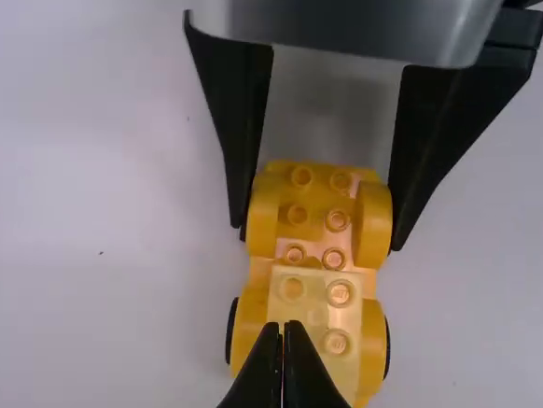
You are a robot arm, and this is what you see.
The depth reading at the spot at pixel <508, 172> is 172 mm.
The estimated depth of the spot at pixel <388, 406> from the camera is 152 mm.
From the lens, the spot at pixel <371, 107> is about 180 mm away.
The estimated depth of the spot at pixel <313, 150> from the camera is 176 mm.
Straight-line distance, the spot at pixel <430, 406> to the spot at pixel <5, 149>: 231 mm.
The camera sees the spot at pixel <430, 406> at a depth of 151 mm.
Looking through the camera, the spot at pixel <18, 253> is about 170 mm away.
